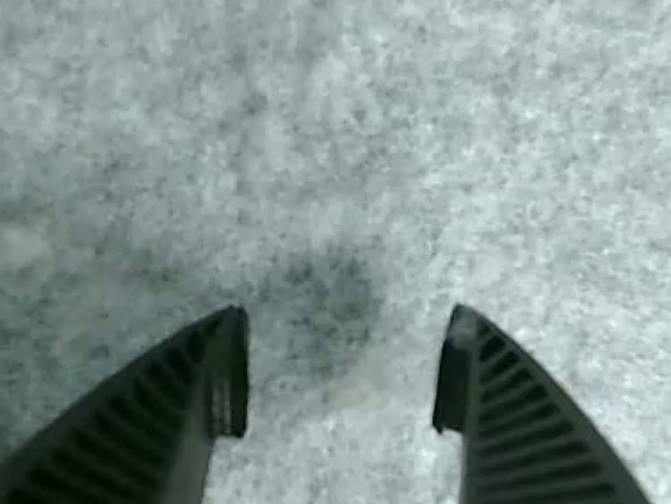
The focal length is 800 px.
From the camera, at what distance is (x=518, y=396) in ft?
0.353

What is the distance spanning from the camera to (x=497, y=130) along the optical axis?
0.145 metres

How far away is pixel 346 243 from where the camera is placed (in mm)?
139

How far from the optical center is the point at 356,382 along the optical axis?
0.462 feet

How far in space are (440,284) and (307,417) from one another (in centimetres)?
3.3

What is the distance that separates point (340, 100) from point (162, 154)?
3.2cm

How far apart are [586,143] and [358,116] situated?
0.044m

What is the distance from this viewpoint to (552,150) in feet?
0.485

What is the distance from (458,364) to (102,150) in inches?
2.60

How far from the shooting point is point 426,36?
142 millimetres

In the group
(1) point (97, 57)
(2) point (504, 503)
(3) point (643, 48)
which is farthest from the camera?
(3) point (643, 48)

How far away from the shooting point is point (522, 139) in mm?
146

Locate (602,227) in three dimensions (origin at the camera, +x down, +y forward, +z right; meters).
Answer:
(-0.005, 0.150, 0.049)

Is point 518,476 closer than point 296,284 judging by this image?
Yes

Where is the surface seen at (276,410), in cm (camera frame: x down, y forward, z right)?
(2.7, 13.8, -1.0)

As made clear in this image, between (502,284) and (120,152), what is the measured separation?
0.071 metres

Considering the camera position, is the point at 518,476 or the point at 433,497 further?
the point at 433,497

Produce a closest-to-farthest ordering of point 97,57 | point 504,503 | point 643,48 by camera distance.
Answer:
point 504,503 → point 97,57 → point 643,48

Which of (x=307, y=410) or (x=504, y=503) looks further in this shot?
(x=307, y=410)

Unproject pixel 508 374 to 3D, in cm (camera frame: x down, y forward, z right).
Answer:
(1.6, 11.2, 2.3)

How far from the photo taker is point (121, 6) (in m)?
0.130

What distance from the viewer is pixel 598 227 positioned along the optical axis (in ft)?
0.492
